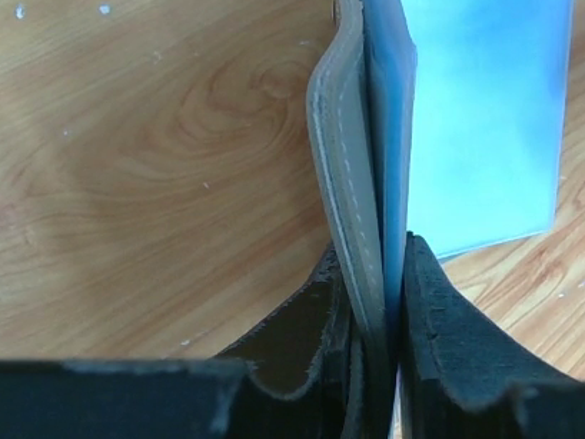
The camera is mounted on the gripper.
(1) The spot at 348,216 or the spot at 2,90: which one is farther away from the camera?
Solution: spot at 2,90
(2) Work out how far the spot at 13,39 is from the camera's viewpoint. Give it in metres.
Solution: 0.150
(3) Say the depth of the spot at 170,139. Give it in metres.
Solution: 0.165
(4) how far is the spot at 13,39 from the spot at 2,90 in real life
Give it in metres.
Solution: 0.012
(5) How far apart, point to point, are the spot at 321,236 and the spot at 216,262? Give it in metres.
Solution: 0.031
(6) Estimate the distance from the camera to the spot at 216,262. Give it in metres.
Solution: 0.175
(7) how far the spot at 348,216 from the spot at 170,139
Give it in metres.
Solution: 0.091
